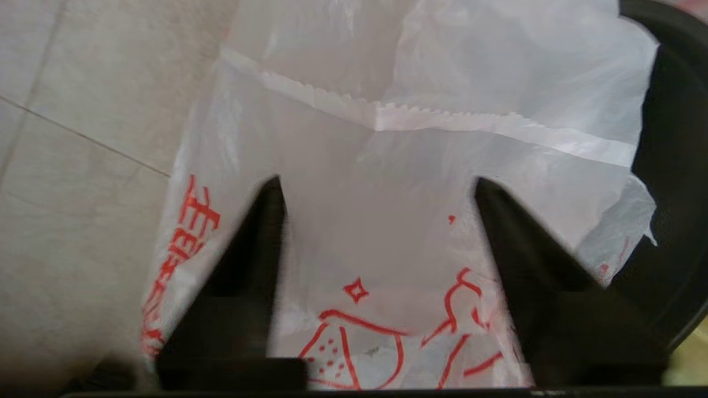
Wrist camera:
Tell me how far into the scene the surface at <97, 173> sits, measured from the camera. Roughly is fine.

395 mm.

Which is farther out, the surface at <114, 35> or the surface at <129, 198>?

The surface at <129, 198>.

Between the surface at <91, 249> and the surface at <53, 111>, what's closest to the camera?

The surface at <53, 111>.

If I'm looking through this camera, how far away is the surface at <20, 124>? Roughly is fine.

367 mm.

What depth does the camera see the surface at <87, 167> at? Roughly is fine.

391 mm.

